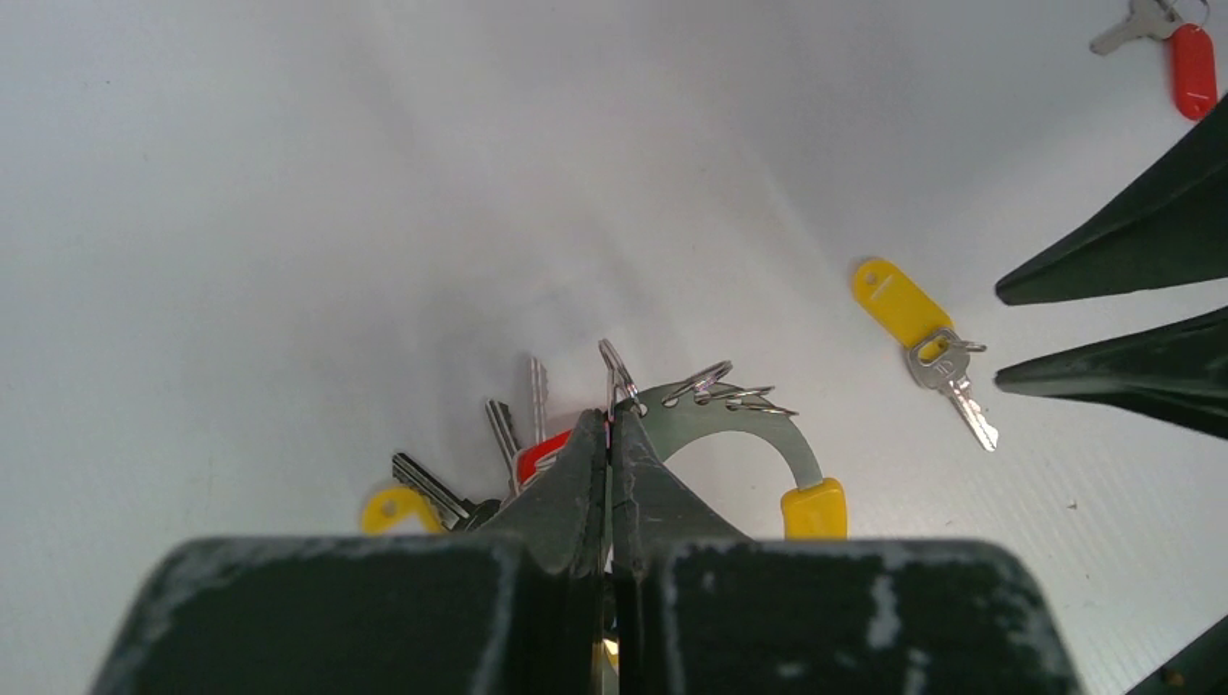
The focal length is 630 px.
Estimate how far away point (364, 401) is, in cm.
21.4
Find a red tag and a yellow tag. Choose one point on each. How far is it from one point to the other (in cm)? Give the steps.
Red tag: at (1195, 94), depth: about 29.2 cm
Yellow tag: at (888, 296), depth: about 25.2 cm
Difference across the image: about 19.1 cm
Depth difference = 29.2 - 25.2 = 4.0 cm
Distance = sqrt(difference across the image^2 + depth difference^2) = sqrt(19.1^2 + 4.0^2) = 19.5 cm
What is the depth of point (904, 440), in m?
0.243
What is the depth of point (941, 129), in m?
0.270
